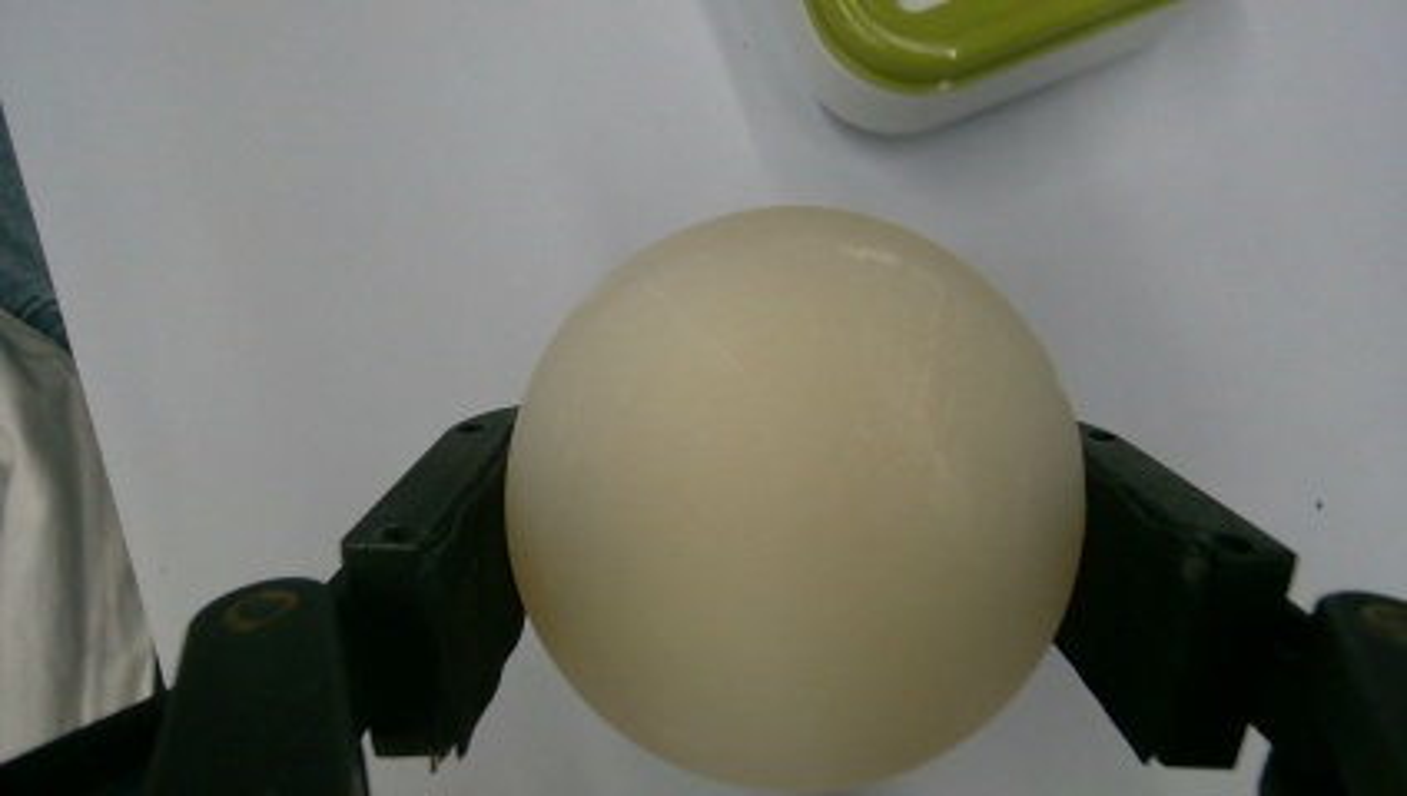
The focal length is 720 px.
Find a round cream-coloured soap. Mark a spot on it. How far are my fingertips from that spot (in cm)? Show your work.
Where the fingertips would meet: pixel (759, 439), depth ≈ 11.2 cm
Round cream-coloured soap: pixel (798, 475), depth ≈ 6.7 cm
Forward = object depth - fingertip depth = 6.7 - 11.2 = -4.5 cm
Right of the fingertips ≈ 0.0 cm
Down from the fingertips ≈ 0.1 cm
Distance = √(forward² + right² + down²) = √((-4.5)² + 0.0² + 0.1²) = 4.5 cm
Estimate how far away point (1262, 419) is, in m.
0.165
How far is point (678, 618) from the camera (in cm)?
7.1
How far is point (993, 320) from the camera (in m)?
0.072
